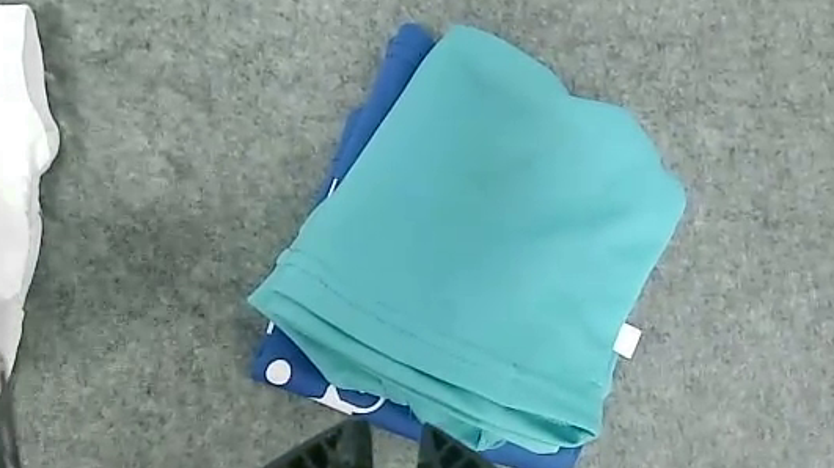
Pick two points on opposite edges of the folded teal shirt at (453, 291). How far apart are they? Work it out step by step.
Actual size ≈ 17.1 cm
Opposite edges: (396, 432), (545, 67)
Size in pixels = √((545 - 396)² + (432 - 67)²) = 394 px
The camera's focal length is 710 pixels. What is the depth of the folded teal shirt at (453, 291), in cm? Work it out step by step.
Depth = focal length × actual size / size in pixels = 710 × 17.1 / 394 = 30.8 cm
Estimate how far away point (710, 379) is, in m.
0.375
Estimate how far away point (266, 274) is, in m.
0.303
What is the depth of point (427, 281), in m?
0.285
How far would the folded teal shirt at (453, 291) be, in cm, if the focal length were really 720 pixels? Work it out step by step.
Depth = focal length × actual size / size in pixels = 720 × 17.1 / 394 = 31.2 cm
